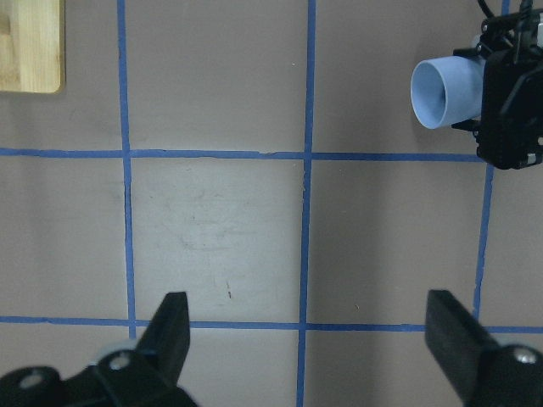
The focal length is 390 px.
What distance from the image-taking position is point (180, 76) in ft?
1.634

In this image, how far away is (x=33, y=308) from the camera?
52.9cm

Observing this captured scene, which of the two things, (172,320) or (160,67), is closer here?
(172,320)

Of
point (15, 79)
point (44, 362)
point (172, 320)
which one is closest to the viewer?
point (172, 320)

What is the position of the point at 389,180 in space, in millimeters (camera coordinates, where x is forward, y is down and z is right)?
(512, -29, 148)

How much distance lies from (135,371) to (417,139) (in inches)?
19.00

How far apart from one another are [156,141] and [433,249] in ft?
1.280

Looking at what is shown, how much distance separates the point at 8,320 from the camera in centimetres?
53.2

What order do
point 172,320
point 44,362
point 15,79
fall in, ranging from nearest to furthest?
point 172,320 → point 15,79 → point 44,362

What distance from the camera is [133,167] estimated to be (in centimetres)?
51.2

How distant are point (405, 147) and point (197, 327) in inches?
14.40

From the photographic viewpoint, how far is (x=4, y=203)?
515 mm

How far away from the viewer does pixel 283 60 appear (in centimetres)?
49.6

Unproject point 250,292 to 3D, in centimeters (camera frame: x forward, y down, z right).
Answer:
(52.6, 12.0, -3.3)

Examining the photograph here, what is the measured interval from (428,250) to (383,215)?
0.252 feet

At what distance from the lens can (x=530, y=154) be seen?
0.337m

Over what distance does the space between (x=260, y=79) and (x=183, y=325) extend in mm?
417

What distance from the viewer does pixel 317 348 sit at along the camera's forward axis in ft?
1.748

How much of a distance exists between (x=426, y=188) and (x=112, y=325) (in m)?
0.457

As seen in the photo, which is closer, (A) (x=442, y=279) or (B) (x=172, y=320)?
(B) (x=172, y=320)

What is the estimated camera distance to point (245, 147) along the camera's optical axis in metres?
0.508

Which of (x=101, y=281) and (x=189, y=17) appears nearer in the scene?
(x=189, y=17)

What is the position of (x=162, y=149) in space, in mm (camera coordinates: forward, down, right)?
(509, -69, -146)
